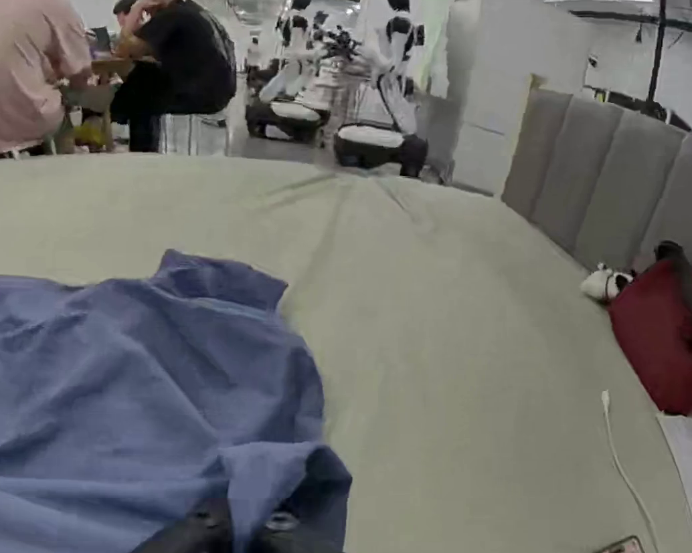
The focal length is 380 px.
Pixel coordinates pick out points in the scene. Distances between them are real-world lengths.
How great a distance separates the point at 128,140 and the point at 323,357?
1893mm

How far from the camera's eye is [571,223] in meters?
0.755

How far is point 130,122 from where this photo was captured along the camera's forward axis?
1.615m

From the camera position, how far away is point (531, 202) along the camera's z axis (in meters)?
0.875

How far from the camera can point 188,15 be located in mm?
1302

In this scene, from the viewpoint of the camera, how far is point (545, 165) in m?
0.832

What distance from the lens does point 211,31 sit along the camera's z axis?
4.615ft

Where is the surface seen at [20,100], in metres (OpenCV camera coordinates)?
(-1.033, -0.660, 0.876)

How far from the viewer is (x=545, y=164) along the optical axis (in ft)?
2.733

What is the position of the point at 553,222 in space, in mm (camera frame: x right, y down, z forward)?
(478, -132, 804)

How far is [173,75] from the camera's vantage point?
146.8 centimetres

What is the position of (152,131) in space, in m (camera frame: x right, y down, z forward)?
(-0.924, -0.767, 1.667)

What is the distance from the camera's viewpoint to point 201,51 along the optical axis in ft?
4.706
